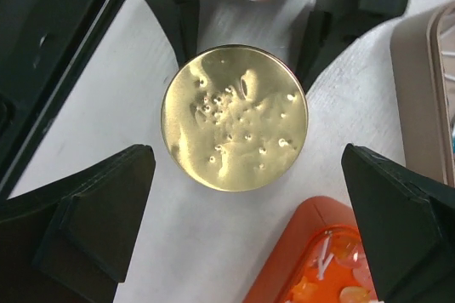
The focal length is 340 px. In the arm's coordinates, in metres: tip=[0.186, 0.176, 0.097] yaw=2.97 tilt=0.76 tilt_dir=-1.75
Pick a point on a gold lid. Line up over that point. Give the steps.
Gold lid: pixel (235, 119)
Spot straight below the gripper: (241, 134)
Error right in the image ≈ -0.004 m
Error up in the image ≈ 0.009 m
Image right, in the arm's axes = (cos(yaw), sin(yaw)) = (cos(2.97), sin(2.97)) = (-0.985, 0.171)
Image up, in the arm's axes = (-sin(yaw), cos(yaw)) = (-0.171, -0.985)
Move = error right * image right + error up * image up = -0.004 * (-0.985, 0.171) + 0.009 * (-0.171, -0.985) = (0.002, -0.010) m
Goal = tip + move = (0.186, 0.176) + (0.002, -0.010) = (0.188, 0.166) m
Length of the move = sqrt(0.002^2 + (-0.010)^2) = 0.010 m
Lined up before moving (within 0.02 m)? 0.010 < 0.02, so yes
